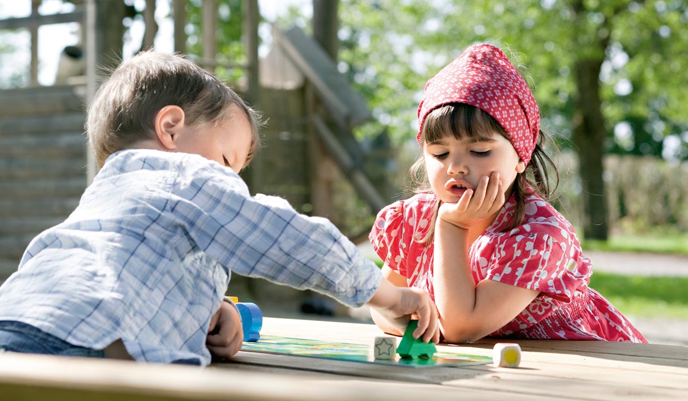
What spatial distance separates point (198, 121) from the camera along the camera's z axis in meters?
2.11

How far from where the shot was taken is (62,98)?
9.73 m

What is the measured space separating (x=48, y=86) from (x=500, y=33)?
11577mm

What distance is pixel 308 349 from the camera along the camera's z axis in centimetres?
229

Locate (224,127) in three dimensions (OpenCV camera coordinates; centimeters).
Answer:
(-30, -18, 214)

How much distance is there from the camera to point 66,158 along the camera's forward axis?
9.88 m

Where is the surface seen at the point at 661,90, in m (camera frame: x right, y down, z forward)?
(7.87, -2.72, 21.06)

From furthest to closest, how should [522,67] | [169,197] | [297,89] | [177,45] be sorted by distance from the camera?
[297,89], [177,45], [522,67], [169,197]

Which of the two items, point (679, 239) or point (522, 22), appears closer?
point (522, 22)

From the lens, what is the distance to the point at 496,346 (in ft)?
6.55

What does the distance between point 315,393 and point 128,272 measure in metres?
1.00

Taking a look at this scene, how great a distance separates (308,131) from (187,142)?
8.93 m

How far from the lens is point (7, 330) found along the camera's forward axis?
1644mm

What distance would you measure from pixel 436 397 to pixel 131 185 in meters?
1.20

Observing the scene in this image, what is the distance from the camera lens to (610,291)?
1323 centimetres

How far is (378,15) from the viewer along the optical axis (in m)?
25.1

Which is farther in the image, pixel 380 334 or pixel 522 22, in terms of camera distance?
pixel 522 22

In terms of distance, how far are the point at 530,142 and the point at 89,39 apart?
7183mm

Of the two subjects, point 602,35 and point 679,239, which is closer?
point 602,35

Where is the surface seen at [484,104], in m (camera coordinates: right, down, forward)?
(0.43, -0.30, 2.62)

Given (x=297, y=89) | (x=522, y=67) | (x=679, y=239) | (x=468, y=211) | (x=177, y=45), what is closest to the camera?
(x=468, y=211)

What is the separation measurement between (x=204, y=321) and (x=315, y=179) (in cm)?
916

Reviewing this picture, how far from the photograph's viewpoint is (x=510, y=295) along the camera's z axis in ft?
8.16
